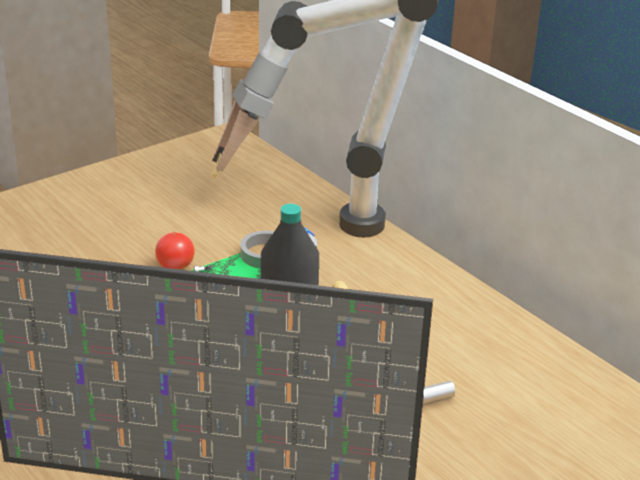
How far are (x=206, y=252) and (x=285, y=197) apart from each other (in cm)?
25.4

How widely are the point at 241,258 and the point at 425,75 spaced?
1.592 feet

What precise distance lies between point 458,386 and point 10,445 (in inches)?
28.04

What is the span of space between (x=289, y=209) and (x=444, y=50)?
591 millimetres

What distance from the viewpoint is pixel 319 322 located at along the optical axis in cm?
128.5

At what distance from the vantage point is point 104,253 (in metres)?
2.118

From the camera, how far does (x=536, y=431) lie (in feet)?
5.696

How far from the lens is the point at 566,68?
4.411 metres

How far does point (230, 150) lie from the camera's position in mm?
2163

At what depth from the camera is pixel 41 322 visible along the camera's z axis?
1350 mm

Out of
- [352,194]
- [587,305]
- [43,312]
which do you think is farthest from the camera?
[352,194]

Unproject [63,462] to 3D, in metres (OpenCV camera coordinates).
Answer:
(-0.329, 0.285, 1.467)

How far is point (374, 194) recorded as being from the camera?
7.109ft

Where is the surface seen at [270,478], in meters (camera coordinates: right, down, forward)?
(-0.062, 0.296, 1.423)

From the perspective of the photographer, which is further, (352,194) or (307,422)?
(352,194)

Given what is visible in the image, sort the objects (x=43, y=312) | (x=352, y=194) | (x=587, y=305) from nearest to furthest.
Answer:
(x=43, y=312), (x=587, y=305), (x=352, y=194)

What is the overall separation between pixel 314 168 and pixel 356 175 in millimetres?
426

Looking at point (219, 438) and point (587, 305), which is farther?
point (587, 305)

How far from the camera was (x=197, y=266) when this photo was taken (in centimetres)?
205.8

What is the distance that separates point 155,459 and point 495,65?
3210mm

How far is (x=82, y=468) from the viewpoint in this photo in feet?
4.815

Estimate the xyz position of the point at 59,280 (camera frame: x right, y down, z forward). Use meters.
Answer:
(-0.299, 0.046, 1.312)
